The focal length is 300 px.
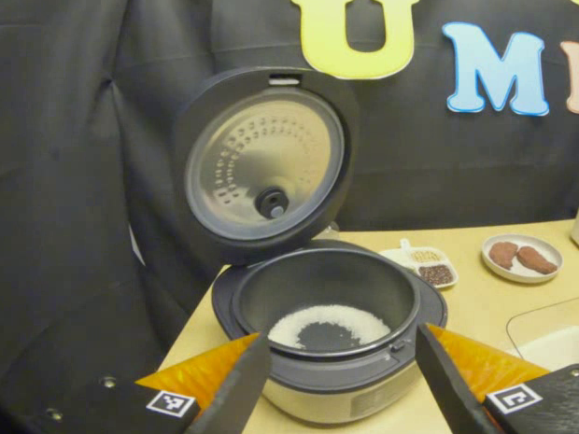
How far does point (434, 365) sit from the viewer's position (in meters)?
0.103

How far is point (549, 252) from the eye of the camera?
51.8cm

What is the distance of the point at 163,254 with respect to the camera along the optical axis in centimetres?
90.5

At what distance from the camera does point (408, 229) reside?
82.1 cm

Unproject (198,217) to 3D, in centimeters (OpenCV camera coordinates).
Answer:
(-10.8, 0.3, 33.9)

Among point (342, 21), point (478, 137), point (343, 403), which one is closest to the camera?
point (343, 403)

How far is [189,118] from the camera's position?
0.263 meters

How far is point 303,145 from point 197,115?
0.153 meters

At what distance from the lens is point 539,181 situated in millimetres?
715

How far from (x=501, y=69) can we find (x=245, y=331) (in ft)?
3.124

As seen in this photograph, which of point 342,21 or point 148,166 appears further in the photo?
point 148,166

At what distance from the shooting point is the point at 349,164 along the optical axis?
411 mm

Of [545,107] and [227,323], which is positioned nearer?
[227,323]

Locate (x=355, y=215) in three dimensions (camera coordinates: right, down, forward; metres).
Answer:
(0.182, -0.005, 0.813)

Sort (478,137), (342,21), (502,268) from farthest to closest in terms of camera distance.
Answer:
(478,137) > (342,21) > (502,268)

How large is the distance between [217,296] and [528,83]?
101.1cm

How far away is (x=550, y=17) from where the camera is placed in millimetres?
468

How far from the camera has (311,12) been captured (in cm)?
60.8

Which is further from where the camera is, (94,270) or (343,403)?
(94,270)

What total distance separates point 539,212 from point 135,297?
134.3cm

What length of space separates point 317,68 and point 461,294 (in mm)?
690

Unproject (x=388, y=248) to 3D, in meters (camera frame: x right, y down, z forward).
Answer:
(0.242, 0.092, 0.700)

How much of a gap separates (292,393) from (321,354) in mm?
56
